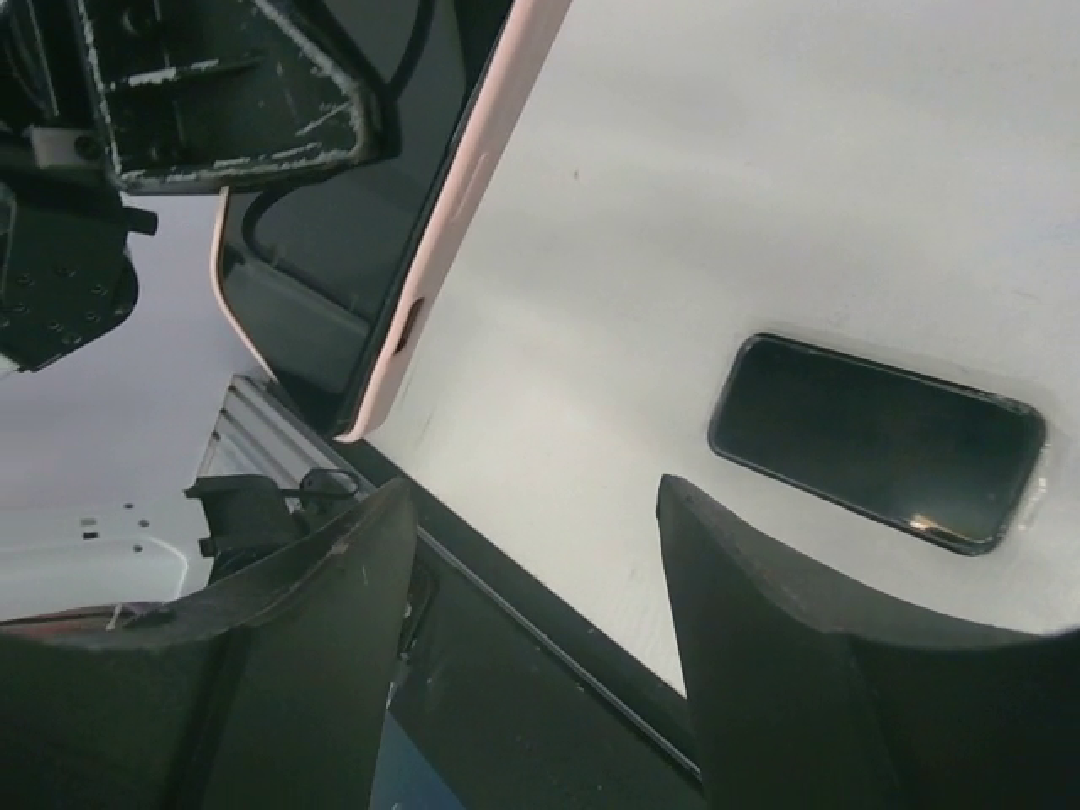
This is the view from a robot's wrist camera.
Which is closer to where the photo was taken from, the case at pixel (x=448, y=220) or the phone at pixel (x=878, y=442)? The case.
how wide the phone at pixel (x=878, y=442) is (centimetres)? 7.5 centimetres.
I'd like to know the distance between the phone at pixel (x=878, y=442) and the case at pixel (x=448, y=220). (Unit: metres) 0.278 metres.
